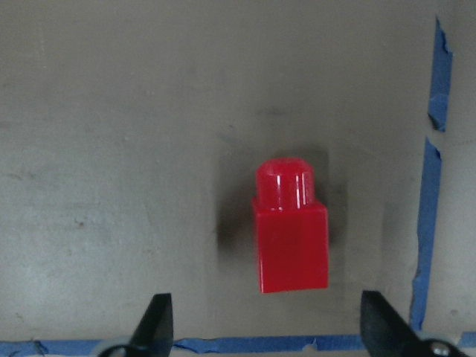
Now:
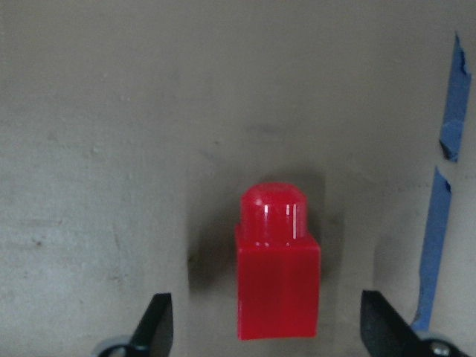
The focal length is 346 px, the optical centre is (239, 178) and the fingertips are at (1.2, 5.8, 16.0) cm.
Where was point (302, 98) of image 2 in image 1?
[304, 83]
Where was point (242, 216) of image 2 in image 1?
[257, 186]
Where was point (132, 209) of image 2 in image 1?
[160, 189]
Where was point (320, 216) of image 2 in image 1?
[326, 186]
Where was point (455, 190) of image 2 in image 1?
[444, 157]
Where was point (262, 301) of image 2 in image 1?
[279, 258]
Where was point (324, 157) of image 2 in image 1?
[327, 133]
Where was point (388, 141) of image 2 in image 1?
[382, 117]
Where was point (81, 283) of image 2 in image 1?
[119, 257]
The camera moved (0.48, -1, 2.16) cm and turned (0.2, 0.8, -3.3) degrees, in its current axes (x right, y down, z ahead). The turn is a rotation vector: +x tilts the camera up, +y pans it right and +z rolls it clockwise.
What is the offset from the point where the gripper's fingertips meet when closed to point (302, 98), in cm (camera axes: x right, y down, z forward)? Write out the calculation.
Match in image 1: (304, 83)
Lens distortion: small
Without the rotation = (304, 83) rotated by (-0.2, -0.8, 3.3) degrees = (304, 88)
Disparity in y = 88 - 98 = -10 px
Pixels from centre = 88 - 178 = -90 px
Depth = (focal length × move down - pixels from centre × move ahead) / disparity = (346 × (-1) - (-90) × 2.16) / (-10) = (-346 - (-194.4)) / (-10) = -151.6 / (-10) = 15.2 cm
Right of the camera = (x - centre x) × depth / focal length = (302 - 239) × 15.2 / 346 = 2.8 cm
Down from the camera = (y - centre y) × depth / focal length = (98 - 178) × 15.2 / 346 = -3.5 cm
From the fingertips = (right, down, depth) - fingertips = (2.8, -3.5, 15.2) - (1.2, 5.8, 16.0) = (1.6, -9.3, -0.8) cm
Between the fingers? no
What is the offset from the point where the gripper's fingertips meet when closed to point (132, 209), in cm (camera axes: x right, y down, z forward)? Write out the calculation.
Match in image 1: (160, 189)
Lens distortion: small
Without the rotation = (160, 189) rotated by (-0.2, -0.8, 3.3) degrees = (154, 186)
Disparity in y = 186 - 209 = -23 px
Pixels from centre = 186 - 178 = 8 px
Depth = (focal length × move down - pixels from centre × move ahead) / disparity = (346 × (-1) - 8 × 2.16) / (-23) = (-346 - 17.28) / (-23) = -363.28 / (-23) = 15.8 cm
Right of the camera = (x - centre x) × depth / focal length = (132 - 239) × 15.8 / 346 = -4.9 cm
Down from the camera = (y - centre y) × depth / focal length = (209 - 178) × 15.8 / 346 = 1.4 cm
From the fingertips = (right, down, depth) - fingertips = (-4.9, 1.4, 15.8) - (1.2, 5.8, 16.0) = (-6.1, -4.4, -0.2) cm
Between the fingers? no
